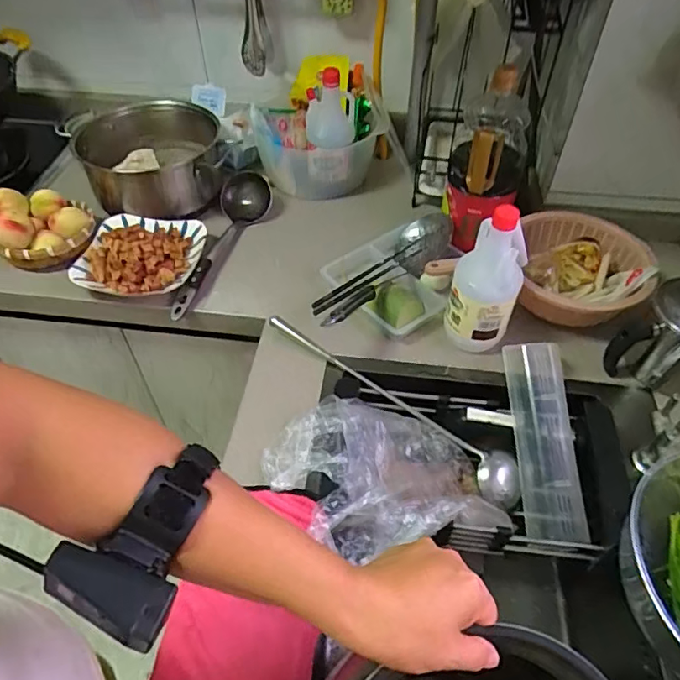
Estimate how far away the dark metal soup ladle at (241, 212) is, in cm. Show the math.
Opposite edges: (244, 170), (178, 320)
Physical size ≈ 28.2 cm
Size in the image = √((244 - 178)² + (320 - 170)²) = 164 px
Focal length ≈ 530 px
Depth = focal length × physical size / size in the image = 530 × 28.2 / 164 = 91.1 cm
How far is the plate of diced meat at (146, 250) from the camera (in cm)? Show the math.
Opposite edges: (80, 256), (197, 265)
Physical size ≈ 19.0 cm
Size in the image = √((197 - 80)² + (265 - 256)²) = 117 px
Depth = focal length × physical size / size in the image = 530 × 19.0 / 117 = 86.1 cm
